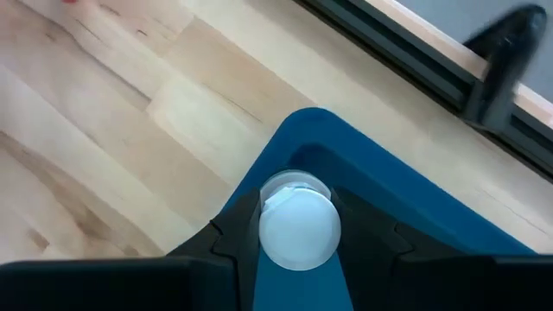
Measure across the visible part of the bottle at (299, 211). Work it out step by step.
Physical size ≈ 3.8 cm
Edge pixels: (299, 171), (299, 270)
Apparent size = 270 - 171 = 99 px
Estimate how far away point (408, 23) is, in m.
0.198
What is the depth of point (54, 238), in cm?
22.7
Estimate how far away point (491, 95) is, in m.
0.167
